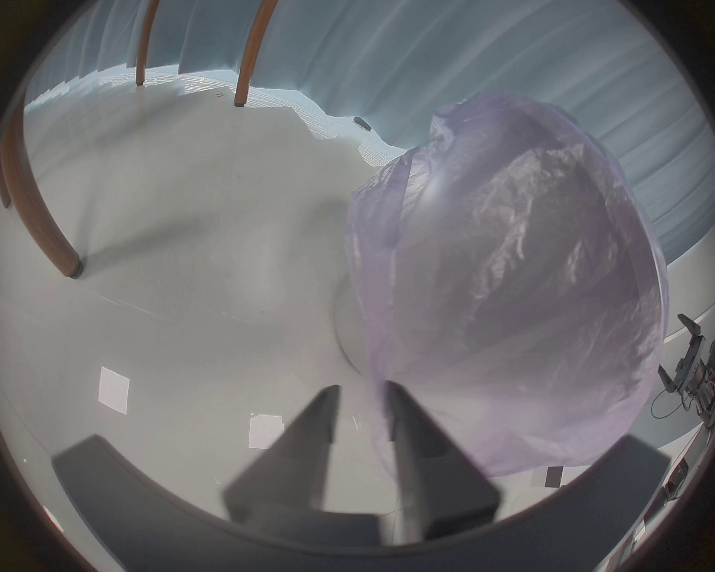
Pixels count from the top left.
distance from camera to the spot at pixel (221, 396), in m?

That's 0.136 m.

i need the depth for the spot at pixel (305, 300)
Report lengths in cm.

21.8 cm from the camera.

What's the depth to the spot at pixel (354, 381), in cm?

That's 21.0 cm.

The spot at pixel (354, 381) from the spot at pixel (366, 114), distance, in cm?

It's about 62.6 cm.

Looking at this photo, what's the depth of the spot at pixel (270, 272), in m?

Roughly 0.207 m.

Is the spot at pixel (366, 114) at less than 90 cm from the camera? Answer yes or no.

Yes.

